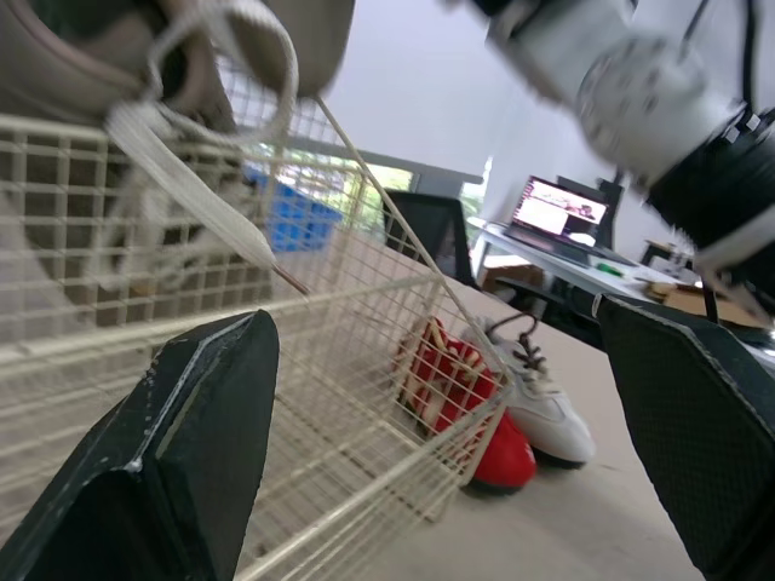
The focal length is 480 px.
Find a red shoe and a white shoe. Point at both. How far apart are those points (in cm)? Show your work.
Red shoe: pixel (506, 466), depth ≈ 32.7 cm
White shoe: pixel (541, 410), depth ≈ 39.4 cm
Gap across the image ≈ 5.0 cm
Depth gap = 39.4 − 32.7 = 6.7 cm
Straight-line distance = √(gap across the image² + depth gap²) = √(5.0² + 6.7²) = 8.4 cm
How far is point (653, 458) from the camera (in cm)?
7.9
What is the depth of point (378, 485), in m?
0.187
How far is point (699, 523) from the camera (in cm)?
6.8
